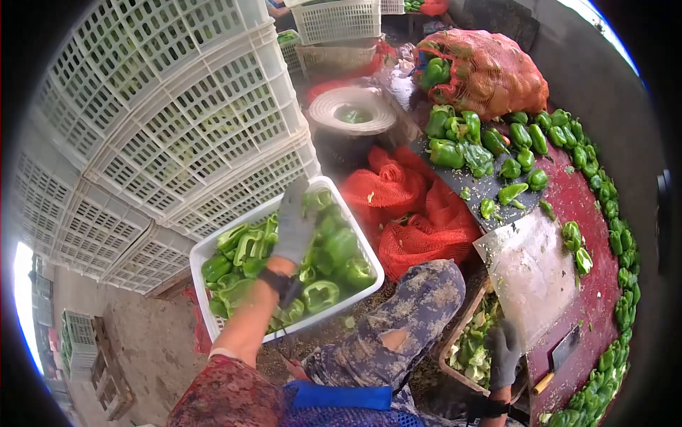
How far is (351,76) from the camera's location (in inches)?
41.21

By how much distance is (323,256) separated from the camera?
1.855 feet

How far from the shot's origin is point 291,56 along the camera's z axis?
1.130 meters

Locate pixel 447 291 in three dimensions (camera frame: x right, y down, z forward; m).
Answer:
(0.170, 0.105, 0.304)

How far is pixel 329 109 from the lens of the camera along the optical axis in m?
0.786

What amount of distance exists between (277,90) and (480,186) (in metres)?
0.585

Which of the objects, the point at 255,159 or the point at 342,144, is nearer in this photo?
the point at 255,159

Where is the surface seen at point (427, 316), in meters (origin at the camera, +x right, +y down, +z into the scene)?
(0.139, 0.143, 0.303)

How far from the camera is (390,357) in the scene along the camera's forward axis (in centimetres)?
30.4

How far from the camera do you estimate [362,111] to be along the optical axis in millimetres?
779

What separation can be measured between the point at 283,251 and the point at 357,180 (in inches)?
16.48

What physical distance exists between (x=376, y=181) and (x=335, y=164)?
268 millimetres

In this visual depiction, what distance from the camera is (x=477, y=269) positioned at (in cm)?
51.5

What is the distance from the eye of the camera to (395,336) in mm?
305

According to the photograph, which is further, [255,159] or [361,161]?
[361,161]

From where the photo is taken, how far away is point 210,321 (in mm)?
508

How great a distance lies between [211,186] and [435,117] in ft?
2.241

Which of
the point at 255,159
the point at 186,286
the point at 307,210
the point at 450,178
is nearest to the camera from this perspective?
the point at 307,210

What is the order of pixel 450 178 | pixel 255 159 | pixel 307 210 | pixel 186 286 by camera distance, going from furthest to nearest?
1. pixel 186 286
2. pixel 450 178
3. pixel 255 159
4. pixel 307 210

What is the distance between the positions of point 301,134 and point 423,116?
45.5cm

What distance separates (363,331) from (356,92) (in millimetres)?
888

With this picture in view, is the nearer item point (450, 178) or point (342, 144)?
point (450, 178)

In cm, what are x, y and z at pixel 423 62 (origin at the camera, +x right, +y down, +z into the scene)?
(27.6, -53.6, 53.3)
